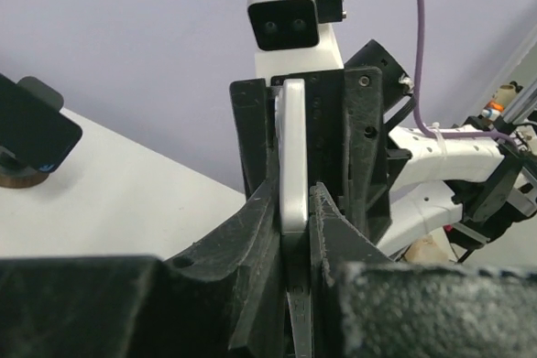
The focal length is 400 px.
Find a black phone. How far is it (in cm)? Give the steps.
Location: (2, 111)
Edge pixels: (1, 146), (34, 95)
Span in pixels = √((34 - 1)² + (146 - 95)²) = 61 px
Real span ≈ 7.5 cm
Distance from the camera = focal length × real span / span in pixels = 400 × 7.5 / 61 = 49.2 cm
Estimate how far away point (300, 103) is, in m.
0.136
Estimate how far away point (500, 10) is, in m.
0.755
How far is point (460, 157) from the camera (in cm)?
46.5
